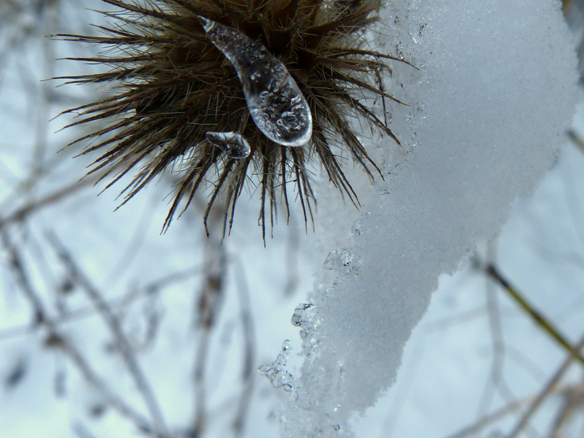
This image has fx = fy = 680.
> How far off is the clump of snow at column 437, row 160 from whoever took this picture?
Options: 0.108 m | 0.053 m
0.053 m
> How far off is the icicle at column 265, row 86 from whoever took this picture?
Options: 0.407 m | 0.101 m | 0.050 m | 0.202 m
0.050 m
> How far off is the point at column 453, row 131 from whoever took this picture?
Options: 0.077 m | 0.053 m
0.053 m
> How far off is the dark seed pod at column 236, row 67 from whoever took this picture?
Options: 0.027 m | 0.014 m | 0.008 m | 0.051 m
0.051 m
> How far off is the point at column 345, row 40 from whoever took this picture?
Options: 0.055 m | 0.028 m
0.055 m
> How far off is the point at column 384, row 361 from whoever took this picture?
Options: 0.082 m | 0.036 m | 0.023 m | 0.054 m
0.054 m
